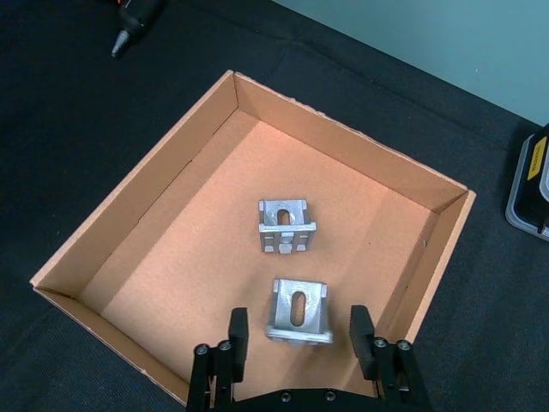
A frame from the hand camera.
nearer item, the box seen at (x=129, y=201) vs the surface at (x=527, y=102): the box seen at (x=129, y=201)
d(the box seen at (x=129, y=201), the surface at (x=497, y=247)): 10.6 inches
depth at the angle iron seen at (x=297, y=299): 8.9 inches
